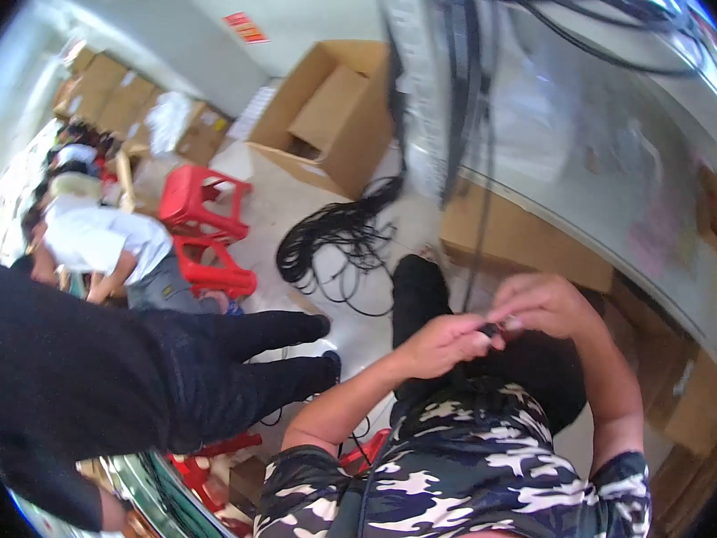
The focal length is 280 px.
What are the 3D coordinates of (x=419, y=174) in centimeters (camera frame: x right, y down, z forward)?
(20.9, -32.3, 89.4)

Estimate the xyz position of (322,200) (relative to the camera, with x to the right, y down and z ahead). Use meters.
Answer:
(-0.166, -0.317, 1.244)

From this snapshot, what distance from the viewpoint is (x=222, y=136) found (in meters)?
1.526

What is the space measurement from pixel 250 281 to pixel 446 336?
116.2cm

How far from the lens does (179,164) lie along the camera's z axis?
143.6 centimetres

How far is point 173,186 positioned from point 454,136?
122.2 centimetres

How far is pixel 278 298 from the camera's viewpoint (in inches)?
49.35

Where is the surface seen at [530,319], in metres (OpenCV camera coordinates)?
(0.165, 0.050, 0.225)

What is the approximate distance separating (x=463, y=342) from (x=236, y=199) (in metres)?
1.370

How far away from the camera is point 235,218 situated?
1.284 meters

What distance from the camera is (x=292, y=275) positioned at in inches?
49.52

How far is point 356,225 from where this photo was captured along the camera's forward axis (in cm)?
118.1

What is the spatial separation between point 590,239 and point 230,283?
1323 millimetres

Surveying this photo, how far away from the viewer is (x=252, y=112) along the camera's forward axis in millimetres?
1510

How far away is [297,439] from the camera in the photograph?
0.320m

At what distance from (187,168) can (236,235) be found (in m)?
0.472

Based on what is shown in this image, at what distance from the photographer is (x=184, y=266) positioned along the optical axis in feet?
3.430
